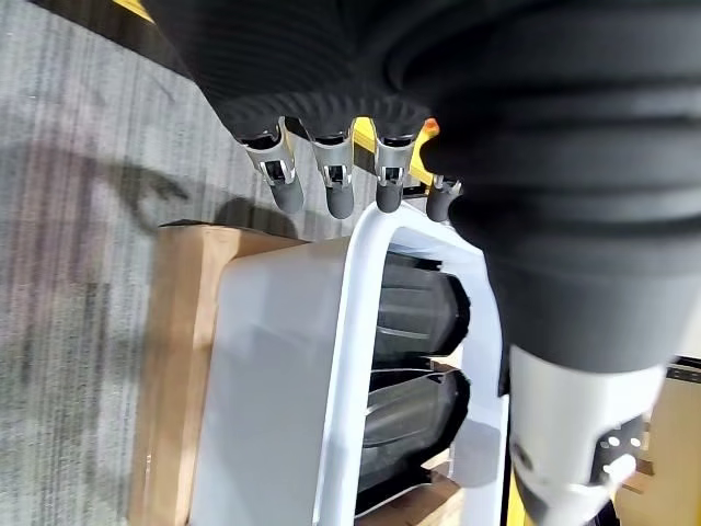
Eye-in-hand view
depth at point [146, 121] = 21 in
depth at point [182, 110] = 23 in
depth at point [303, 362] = 12 in
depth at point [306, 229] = 32 in
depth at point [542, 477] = 3 in
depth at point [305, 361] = 12 in
